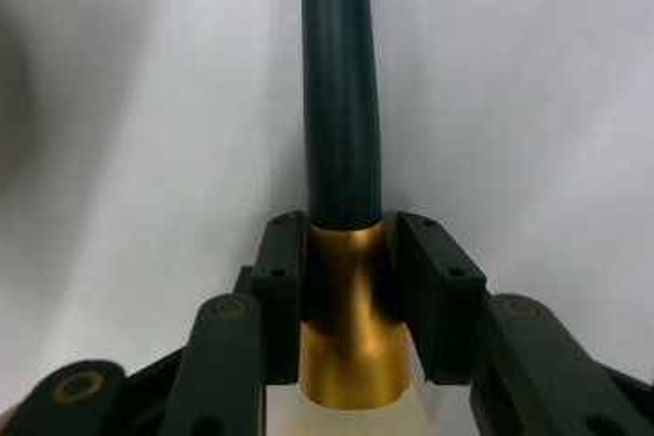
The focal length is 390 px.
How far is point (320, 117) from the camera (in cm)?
7.6
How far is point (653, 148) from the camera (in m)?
0.099
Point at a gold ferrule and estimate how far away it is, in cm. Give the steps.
Position in the image: (353, 356)
Edge pixels: (354, 231), (354, 409)
Size in pixels = 409 - 231 = 178 px
Physical size ≈ 3.6 cm
Depth = focal length · physical size / size in pixels = 390 · 3.6 / 178 = 7.9 cm
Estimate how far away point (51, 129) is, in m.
0.096
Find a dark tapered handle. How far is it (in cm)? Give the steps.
Position in the image: (340, 80)
Edge pixels: (306, 116), (377, 113)
Size in pixels = √((377 - 306)² + (116 - 113)²) = 71 px
Physical size ≈ 1.4 cm
Depth = focal length · physical size / size in pixels = 390 · 1.4 / 71 = 7.7 cm
